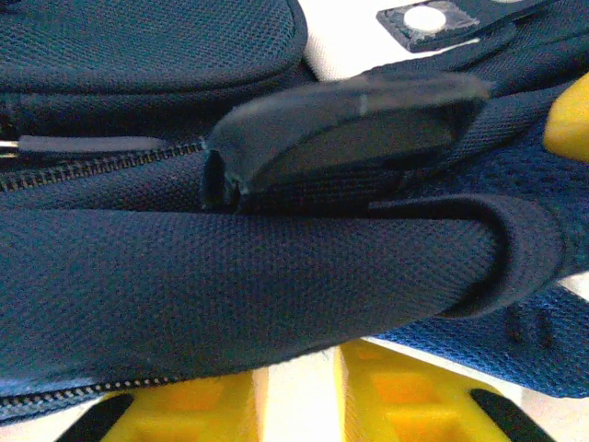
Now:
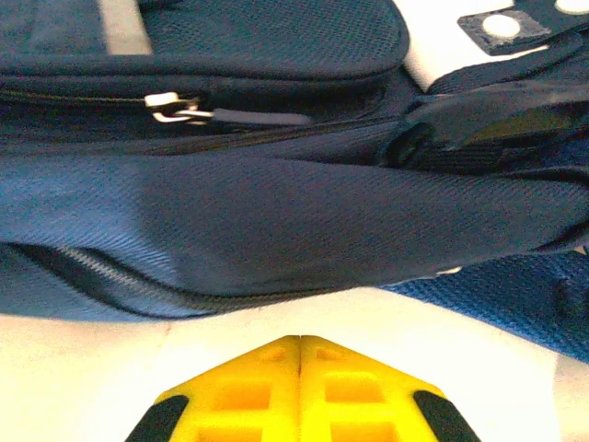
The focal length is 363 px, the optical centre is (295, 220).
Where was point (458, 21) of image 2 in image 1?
[377, 16]
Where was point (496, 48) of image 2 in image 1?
[418, 43]
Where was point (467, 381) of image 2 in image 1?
hidden
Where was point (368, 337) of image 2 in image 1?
[312, 376]
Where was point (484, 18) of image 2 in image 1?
[405, 11]
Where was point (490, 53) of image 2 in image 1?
[412, 50]
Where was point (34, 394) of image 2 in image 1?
out of view
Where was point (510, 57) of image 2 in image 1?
[432, 53]
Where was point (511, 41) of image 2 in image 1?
[433, 35]
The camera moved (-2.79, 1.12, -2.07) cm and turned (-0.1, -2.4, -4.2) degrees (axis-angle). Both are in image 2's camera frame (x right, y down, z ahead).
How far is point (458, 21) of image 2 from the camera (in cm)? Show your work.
Match in image 1: (377, 16)
Lens distortion: small
With the camera's turn undone = (377, 16) rotated by (0.1, 2.4, 4.2) degrees = (408, 20)
Parallax in x = 408 - 458 = -50 px
Pixels from centre = 408 - 295 = 113 px
Depth = (focal length * move right - pixels from centre * move ahead) / parallax = (363 * (-2.79) - 113 * (-2.07)) / (-50) = (-1012.77 - (-233.91)) / (-50) = -778.86 / (-50) = 15.6 cm
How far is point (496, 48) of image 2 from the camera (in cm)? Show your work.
Match in image 1: (418, 43)
Lens distortion: small
With the camera's turn undone = (418, 43) rotated by (0.1, 2.4, 4.2) degrees = (448, 50)
Parallax in x = 448 - 496 = -48 px
Pixels from centre = 448 - 295 = 153 px
Depth = (focal length * move right - pixels from centre * move ahead) / parallax = (363 * (-2.79) - 153 * (-2.07)) / (-48) = (-1012.77 - (-316.71)) / (-48) = -696.06 / (-48) = 14.5 cm
